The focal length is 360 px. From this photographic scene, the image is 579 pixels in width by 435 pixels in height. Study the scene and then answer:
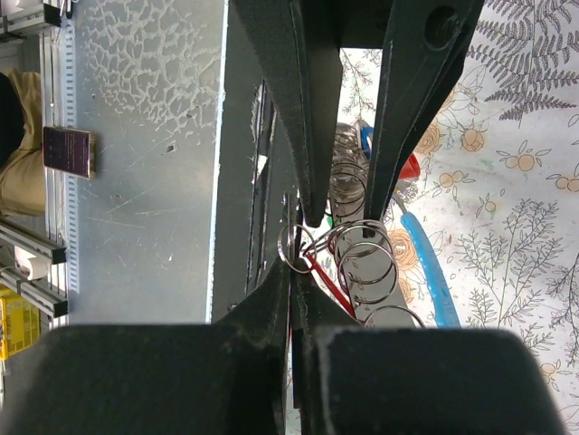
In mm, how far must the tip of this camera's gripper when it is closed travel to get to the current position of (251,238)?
290

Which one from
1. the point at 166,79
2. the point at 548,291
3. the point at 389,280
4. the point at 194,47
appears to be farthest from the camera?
the point at 166,79

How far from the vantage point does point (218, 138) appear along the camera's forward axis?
1.454 feet

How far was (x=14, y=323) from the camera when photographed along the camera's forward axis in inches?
95.63

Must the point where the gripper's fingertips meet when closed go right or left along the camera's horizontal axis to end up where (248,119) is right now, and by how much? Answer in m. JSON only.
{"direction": "left", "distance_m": 0.051}

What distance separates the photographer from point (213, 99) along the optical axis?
0.440m

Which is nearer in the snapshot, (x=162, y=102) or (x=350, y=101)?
(x=350, y=101)

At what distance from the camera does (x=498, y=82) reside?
28.4 cm

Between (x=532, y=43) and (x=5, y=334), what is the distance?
315.0 cm

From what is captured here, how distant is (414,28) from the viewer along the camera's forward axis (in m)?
0.088

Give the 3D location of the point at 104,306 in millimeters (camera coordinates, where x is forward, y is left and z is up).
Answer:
(633, 339, -153)

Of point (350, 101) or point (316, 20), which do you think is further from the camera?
point (350, 101)

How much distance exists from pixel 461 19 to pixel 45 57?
0.789 m

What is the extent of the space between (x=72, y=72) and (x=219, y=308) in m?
0.483

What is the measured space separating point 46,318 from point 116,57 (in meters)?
0.579

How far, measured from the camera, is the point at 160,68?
48.5 cm

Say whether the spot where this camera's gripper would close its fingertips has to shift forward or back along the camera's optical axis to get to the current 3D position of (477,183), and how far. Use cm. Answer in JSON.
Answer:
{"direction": "forward", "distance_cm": 15.2}

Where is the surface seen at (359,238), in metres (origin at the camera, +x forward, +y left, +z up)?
(0.136, -0.026, -0.007)

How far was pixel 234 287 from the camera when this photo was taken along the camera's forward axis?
1.502 ft

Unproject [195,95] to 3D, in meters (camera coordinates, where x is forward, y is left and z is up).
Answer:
(0.455, 0.125, 0.162)

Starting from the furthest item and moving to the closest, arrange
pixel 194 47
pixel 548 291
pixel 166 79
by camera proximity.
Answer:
pixel 166 79, pixel 194 47, pixel 548 291

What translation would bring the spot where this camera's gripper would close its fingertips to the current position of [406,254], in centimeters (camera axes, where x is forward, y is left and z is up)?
(19.0, -11.0, -1.3)

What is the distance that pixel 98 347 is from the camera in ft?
0.109

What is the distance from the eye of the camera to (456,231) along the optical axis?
0.314m

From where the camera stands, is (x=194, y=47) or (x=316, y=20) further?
(x=194, y=47)

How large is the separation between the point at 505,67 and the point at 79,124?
0.636 meters

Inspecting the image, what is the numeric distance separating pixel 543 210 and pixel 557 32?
0.438 ft
